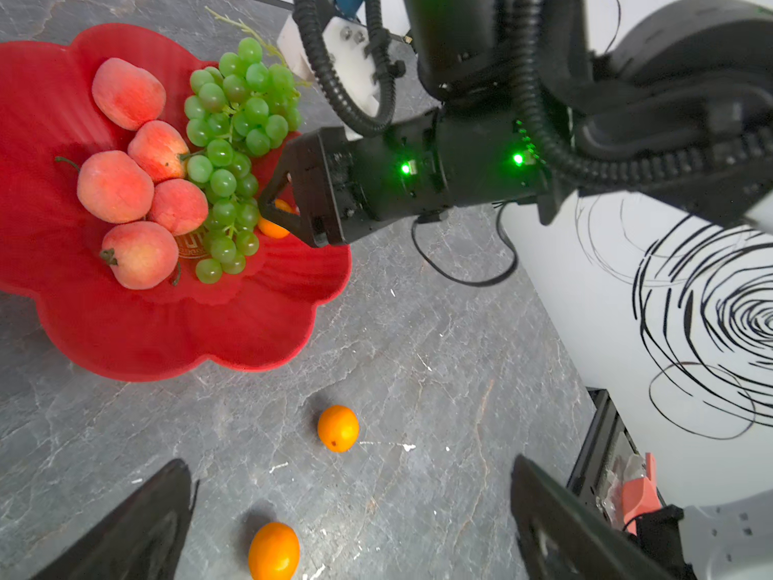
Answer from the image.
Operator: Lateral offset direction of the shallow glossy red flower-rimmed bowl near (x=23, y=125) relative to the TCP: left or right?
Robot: Left.
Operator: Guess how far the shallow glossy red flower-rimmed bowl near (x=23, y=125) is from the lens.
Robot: 21.3 cm.
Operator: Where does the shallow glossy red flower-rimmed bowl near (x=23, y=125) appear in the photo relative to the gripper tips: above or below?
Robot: Above.
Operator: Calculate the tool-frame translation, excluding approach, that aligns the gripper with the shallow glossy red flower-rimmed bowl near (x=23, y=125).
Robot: 20.3 cm to the left; 7.0 cm up.
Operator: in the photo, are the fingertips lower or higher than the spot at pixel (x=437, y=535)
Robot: Higher.
